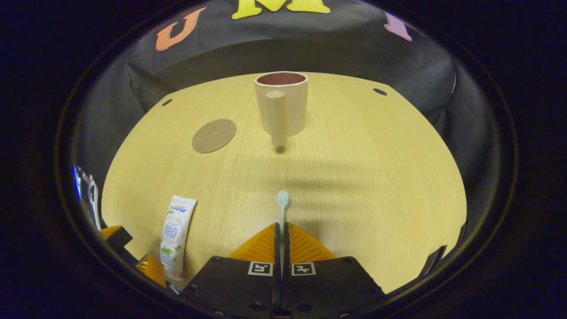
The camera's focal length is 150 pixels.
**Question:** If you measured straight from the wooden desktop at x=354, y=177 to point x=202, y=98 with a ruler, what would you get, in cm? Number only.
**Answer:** 48.1

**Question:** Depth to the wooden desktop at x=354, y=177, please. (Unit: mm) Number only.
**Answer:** 178

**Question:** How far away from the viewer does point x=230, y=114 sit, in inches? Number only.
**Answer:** 11.1

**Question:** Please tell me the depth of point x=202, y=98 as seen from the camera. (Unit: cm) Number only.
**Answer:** 35.8

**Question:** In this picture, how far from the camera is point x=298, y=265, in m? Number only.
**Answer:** 0.063

